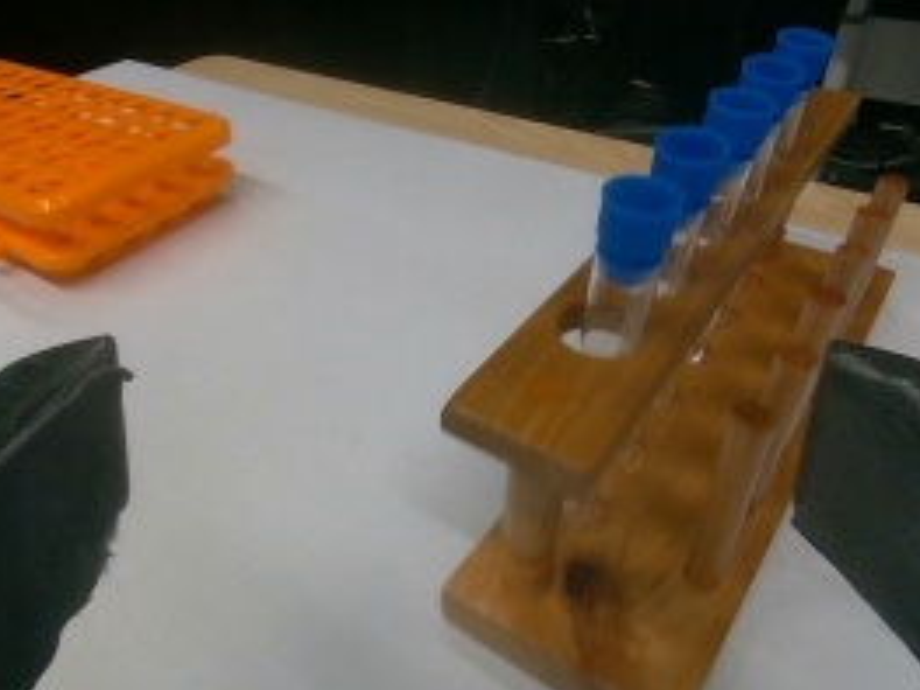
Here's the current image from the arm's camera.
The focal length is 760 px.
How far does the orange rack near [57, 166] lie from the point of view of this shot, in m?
Its depth is about 0.379 m.

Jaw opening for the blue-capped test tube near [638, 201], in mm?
Roughly 14 mm.

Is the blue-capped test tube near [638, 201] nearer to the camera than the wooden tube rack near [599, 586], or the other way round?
The blue-capped test tube is the nearer one.

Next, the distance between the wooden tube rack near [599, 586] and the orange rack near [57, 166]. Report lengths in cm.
Best guess: 31.9 cm.

